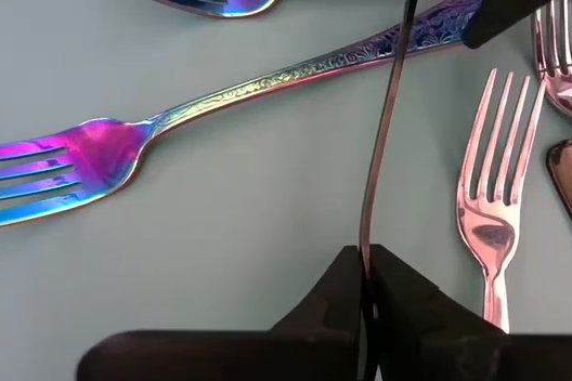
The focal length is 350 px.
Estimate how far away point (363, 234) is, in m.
0.108
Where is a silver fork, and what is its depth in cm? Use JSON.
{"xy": [488, 214], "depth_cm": 11.6}
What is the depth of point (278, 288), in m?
0.104
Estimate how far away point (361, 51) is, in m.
0.123
